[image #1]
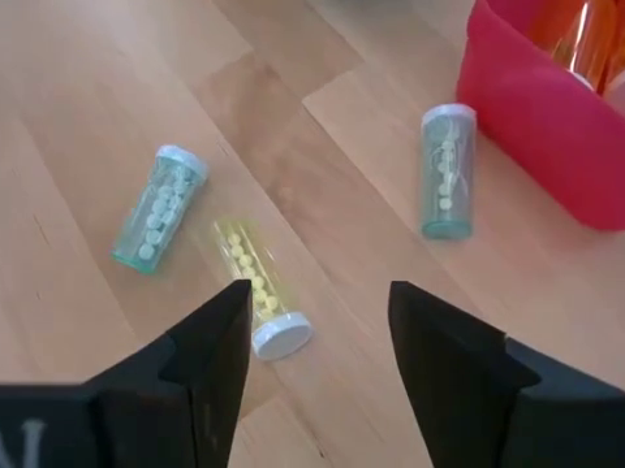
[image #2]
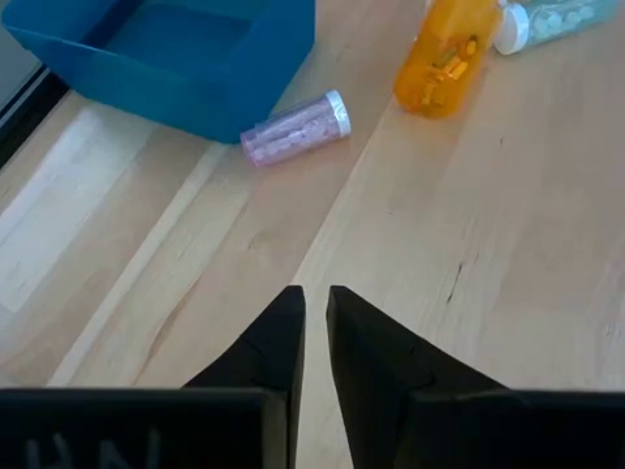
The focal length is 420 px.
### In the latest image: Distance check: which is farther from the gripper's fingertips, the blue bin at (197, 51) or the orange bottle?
The blue bin

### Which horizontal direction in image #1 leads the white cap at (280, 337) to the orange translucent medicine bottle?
Right

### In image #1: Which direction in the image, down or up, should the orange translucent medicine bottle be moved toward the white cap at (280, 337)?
Down

